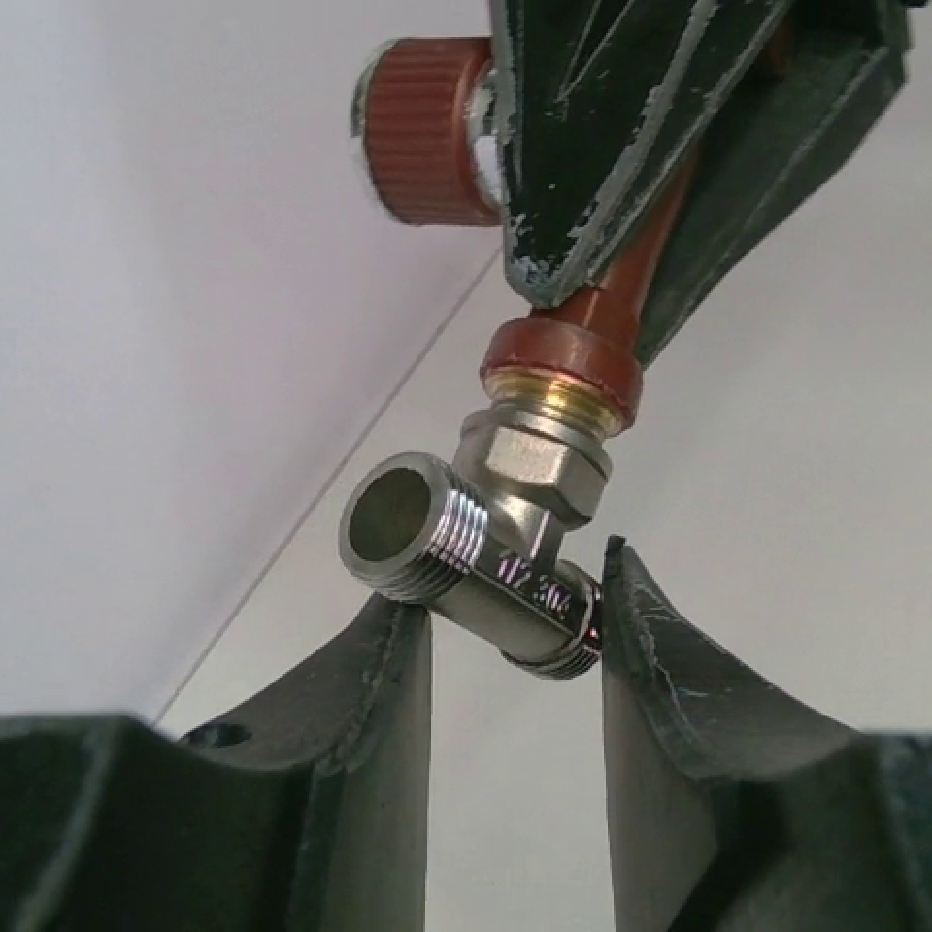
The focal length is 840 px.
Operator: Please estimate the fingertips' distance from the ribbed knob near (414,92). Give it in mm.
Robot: The ribbed knob near (414,92) is 91 millimeters away.
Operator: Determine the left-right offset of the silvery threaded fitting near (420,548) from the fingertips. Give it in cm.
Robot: Close to 1.3 centimeters left.
